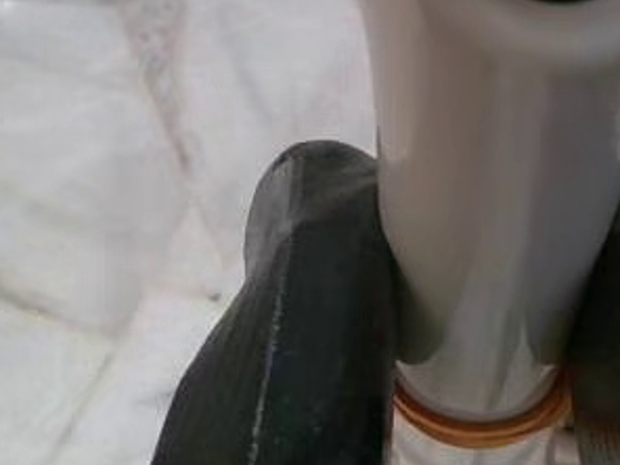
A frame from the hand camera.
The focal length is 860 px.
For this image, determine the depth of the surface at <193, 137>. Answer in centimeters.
108.8 cm
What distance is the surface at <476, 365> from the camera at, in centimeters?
8.5 cm
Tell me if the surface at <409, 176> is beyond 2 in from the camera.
Yes
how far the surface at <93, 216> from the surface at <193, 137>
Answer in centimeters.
15.3 cm
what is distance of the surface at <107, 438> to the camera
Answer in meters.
0.907 m
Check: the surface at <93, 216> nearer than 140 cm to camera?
Yes
